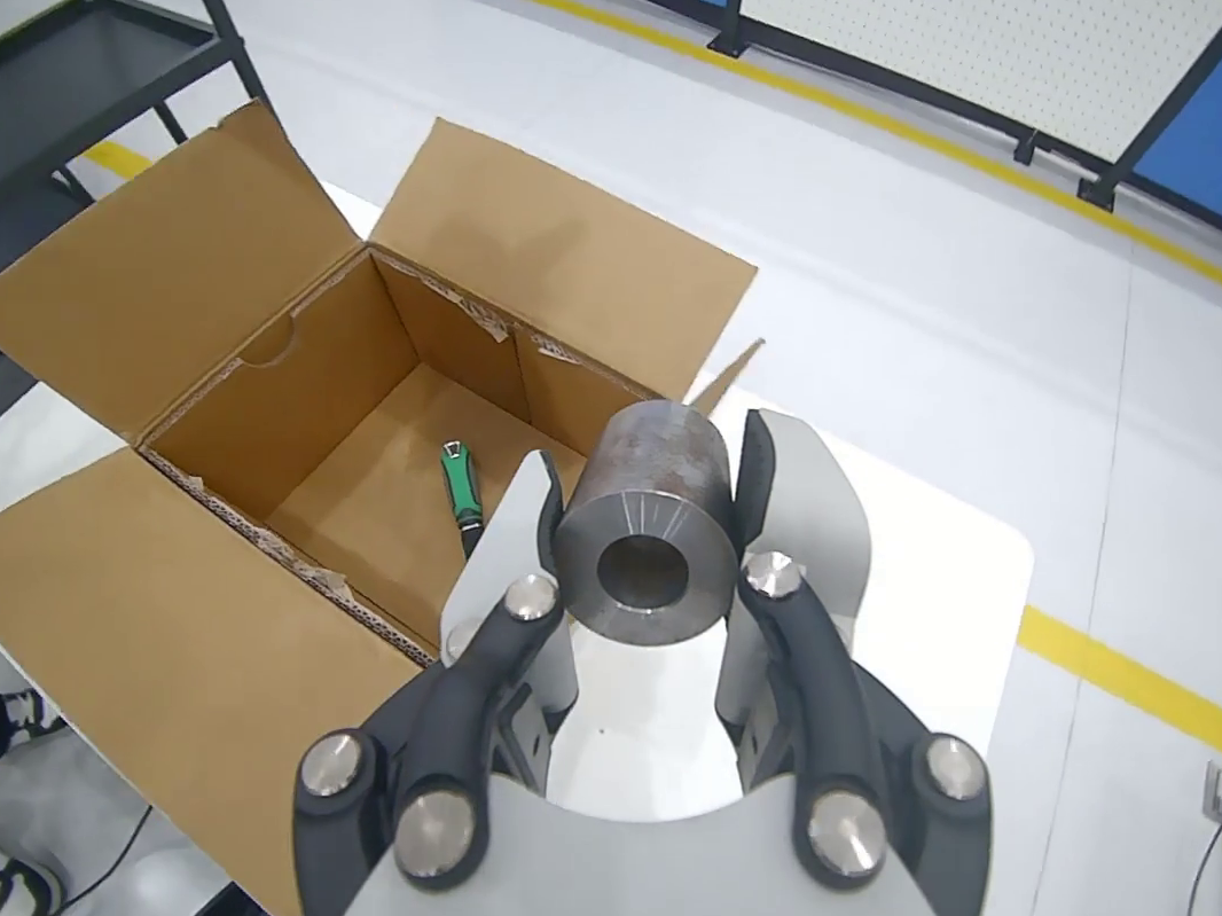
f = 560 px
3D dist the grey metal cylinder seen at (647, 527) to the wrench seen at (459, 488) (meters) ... 0.439
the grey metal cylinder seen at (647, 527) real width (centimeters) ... 3.5
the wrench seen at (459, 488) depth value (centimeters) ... 50.6
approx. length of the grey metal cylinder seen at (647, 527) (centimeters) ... 5.2
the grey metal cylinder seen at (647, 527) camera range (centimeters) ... 10.6
